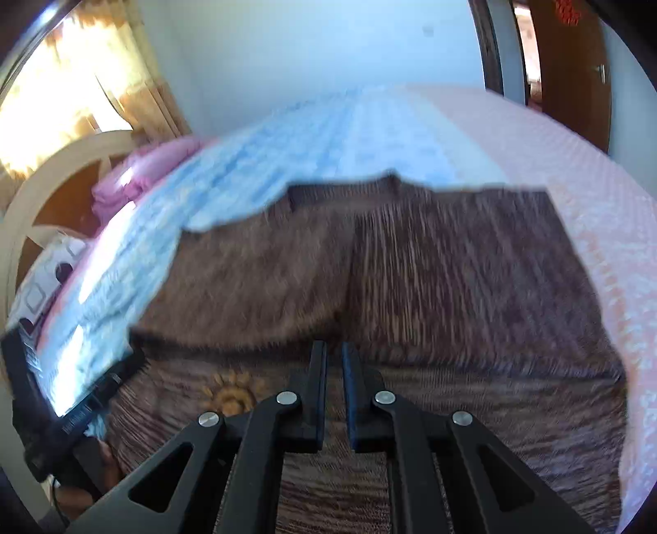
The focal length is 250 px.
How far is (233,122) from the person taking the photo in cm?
185.9

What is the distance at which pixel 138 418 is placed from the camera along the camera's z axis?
0.140 meters

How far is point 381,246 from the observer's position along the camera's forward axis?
18.4 cm

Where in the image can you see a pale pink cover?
(596,185)

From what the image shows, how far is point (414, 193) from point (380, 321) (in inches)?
5.42

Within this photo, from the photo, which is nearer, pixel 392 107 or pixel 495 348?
pixel 495 348

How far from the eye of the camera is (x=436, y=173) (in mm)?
257

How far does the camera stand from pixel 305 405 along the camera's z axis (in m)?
0.071

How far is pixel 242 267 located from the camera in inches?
8.57

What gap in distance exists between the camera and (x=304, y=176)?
334mm

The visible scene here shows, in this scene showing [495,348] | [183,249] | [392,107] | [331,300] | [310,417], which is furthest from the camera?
[392,107]

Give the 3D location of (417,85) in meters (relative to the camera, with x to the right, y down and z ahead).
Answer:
(0.413, -0.951, 0.883)

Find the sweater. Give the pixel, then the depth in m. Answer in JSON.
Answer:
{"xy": [452, 288], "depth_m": 0.145}

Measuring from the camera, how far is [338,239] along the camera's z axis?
19.6 centimetres

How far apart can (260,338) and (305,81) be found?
2211mm

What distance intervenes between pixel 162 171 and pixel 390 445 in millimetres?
1259

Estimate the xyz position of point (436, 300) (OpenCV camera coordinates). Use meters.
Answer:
(0.064, 0.010, 0.144)

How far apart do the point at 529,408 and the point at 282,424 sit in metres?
0.119

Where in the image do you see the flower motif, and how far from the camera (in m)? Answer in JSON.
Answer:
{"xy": [236, 397], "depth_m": 0.137}

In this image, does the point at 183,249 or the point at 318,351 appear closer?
the point at 318,351
